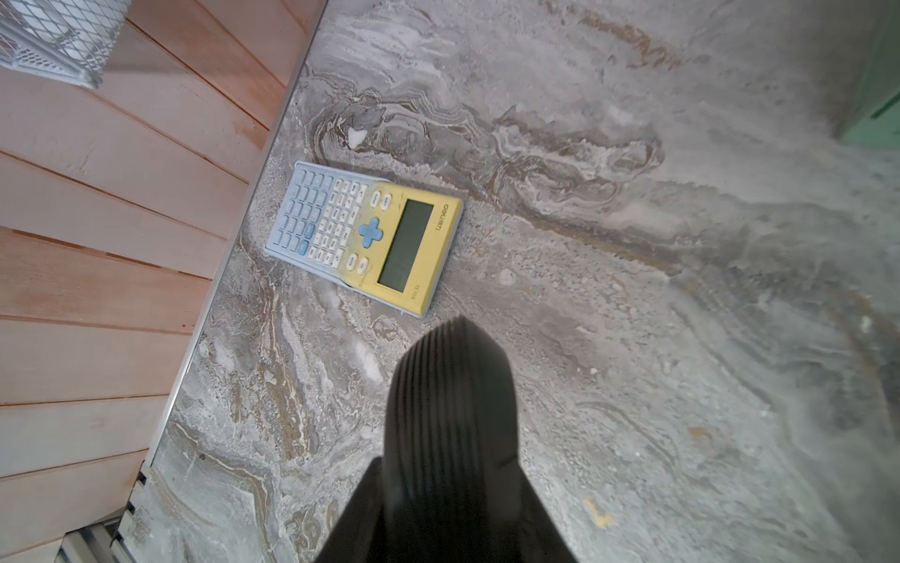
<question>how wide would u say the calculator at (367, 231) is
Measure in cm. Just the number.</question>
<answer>7.8</answer>
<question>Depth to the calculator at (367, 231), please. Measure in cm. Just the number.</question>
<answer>22.5</answer>
